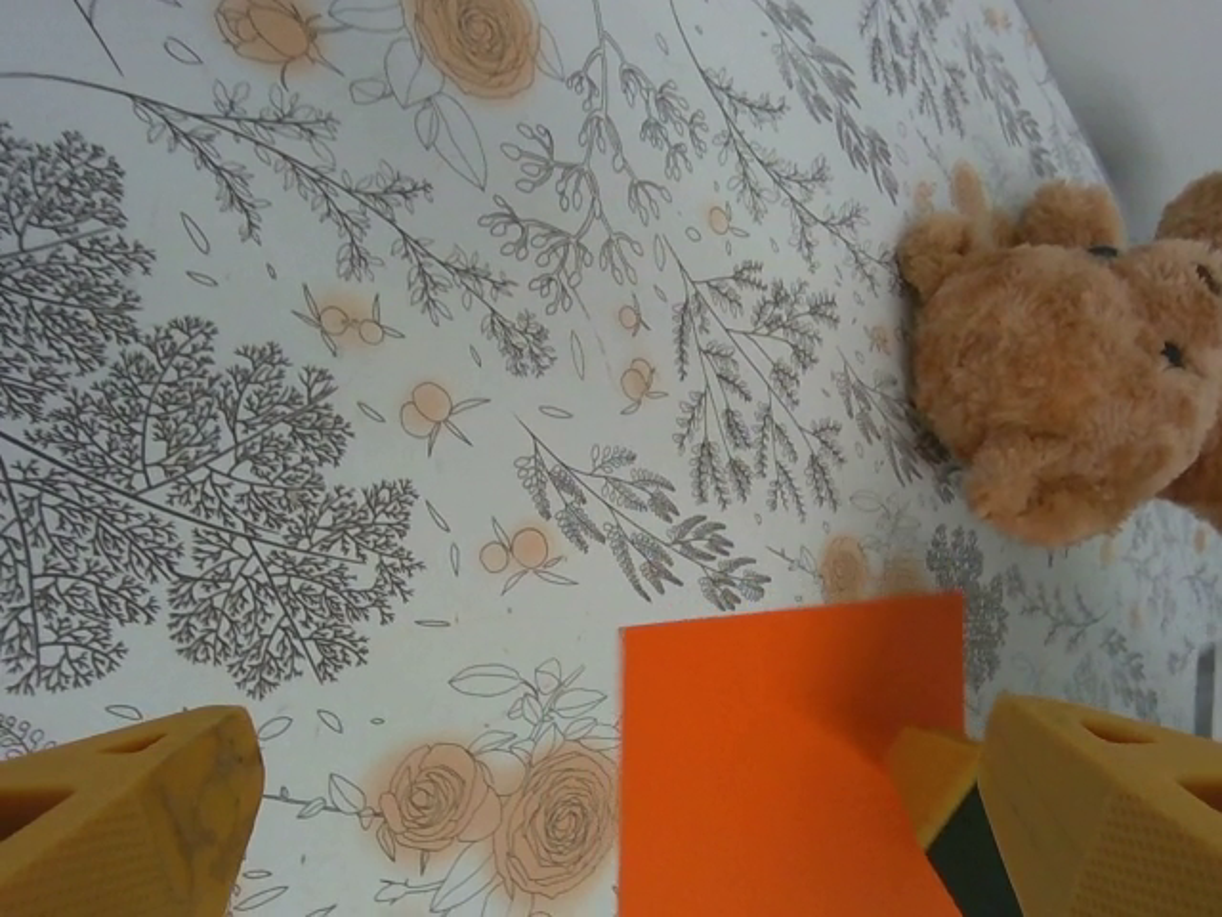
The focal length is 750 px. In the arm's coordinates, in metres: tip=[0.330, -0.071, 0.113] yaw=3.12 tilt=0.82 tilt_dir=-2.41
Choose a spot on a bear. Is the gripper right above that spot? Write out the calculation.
Bear: pixel (1060, 373)
Going straight down, the gripper lands at: (347, 639)
Gap right in the image ≈ 0.222 m
Gap up in the image ≈ 0.075 m
Image right, in the arm's axes = (cos(yaw), sin(yaw)) = (cos(3.12), sin(3.12)) = (-1.000, 0.022)
Image up, in the arm's axes = (-sin(yaw), cos(yaw)) = (-0.022, -1.000)
Move = gap right × image right + gap up × image up = 0.222 × (-1.000, 0.022) + 0.075 × (-0.022, -1.000) = (-0.224, -0.070) m
Goal = tip + move = (0.330, -0.071) + (-0.224, -0.070) = (0.106, -0.141) m
Length of the move = √((-0.224)² + (-0.070)²) = 0.235 m
Lined up (within 0.02 m)? 0.235 ≥ 0.02, so no
